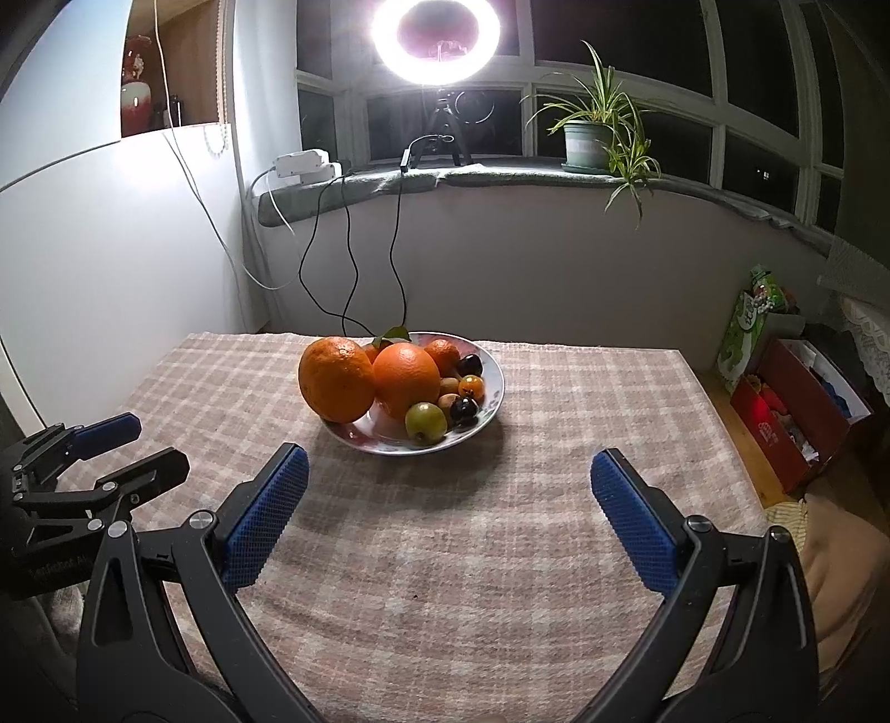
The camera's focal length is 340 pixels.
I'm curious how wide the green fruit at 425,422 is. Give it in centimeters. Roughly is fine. The breadth of the green fruit at 425,422 is about 3 cm.
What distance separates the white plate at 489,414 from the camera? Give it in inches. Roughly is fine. From the lens, the white plate at 489,414 is about 11 in away.
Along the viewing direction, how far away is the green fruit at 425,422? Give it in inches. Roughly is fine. The green fruit at 425,422 lies at roughly 10 in from the camera.
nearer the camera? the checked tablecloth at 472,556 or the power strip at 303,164 Between the checked tablecloth at 472,556 and the power strip at 303,164, the one that comes first in depth is the checked tablecloth.
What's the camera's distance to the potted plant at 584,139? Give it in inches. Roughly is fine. In this image, the depth of the potted plant at 584,139 is roughly 21 in.
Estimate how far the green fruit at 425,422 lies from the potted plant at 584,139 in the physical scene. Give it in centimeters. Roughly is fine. From the potted plant at 584,139 to the green fruit at 425,422 it is 62 cm.
